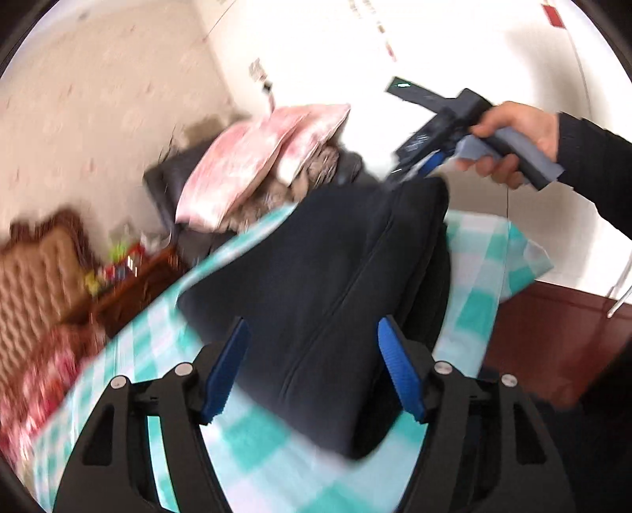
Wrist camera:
- proximity winner the wooden side table at (x=126, y=284) vs the teal-and-white checked cloth at (x=257, y=442): The teal-and-white checked cloth
- camera-to-surface at (x=221, y=190) distance: 74 cm
- farther from camera (the surface at (x=452, y=265) vs the surface at (x=332, y=329)): The surface at (x=452, y=265)
- nearest to cam (the surface at (x=235, y=102)|the surface at (x=464, y=142)): The surface at (x=464, y=142)
- the surface at (x=173, y=255) z-depth: 101 cm
- distance camera to the surface at (x=205, y=88): 127 cm
- the wooden side table at (x=126, y=284) / the teal-and-white checked cloth at (x=257, y=442) distance: 104 cm
